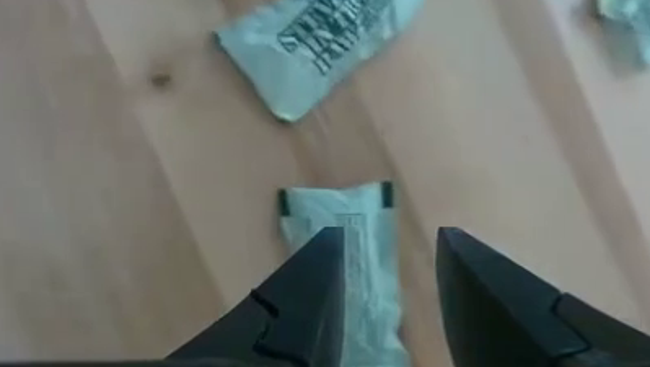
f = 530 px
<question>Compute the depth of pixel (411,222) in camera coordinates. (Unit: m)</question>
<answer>0.155 m</answer>
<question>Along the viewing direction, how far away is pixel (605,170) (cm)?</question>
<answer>17.2 cm</answer>
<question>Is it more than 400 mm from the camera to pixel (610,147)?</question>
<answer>No</answer>
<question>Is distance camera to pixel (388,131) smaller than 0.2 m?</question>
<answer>Yes</answer>
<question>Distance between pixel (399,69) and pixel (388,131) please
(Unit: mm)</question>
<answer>19 mm</answer>
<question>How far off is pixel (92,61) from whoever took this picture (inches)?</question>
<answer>5.4 in</answer>
